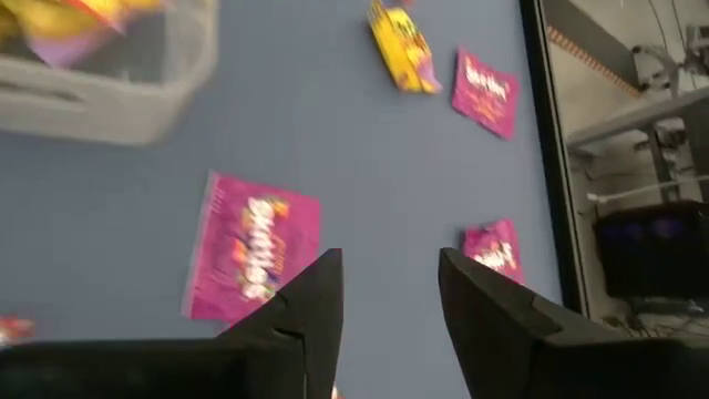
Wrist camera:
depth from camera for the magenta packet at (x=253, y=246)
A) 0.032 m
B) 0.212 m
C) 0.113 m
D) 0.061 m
B
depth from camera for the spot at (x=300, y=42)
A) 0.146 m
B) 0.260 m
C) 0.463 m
B
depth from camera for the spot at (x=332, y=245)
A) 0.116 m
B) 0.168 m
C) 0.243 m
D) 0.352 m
C
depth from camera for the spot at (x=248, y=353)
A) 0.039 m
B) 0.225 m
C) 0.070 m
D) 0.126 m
A
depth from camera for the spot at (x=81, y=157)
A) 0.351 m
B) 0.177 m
B
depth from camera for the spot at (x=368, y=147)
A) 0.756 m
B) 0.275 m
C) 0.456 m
B
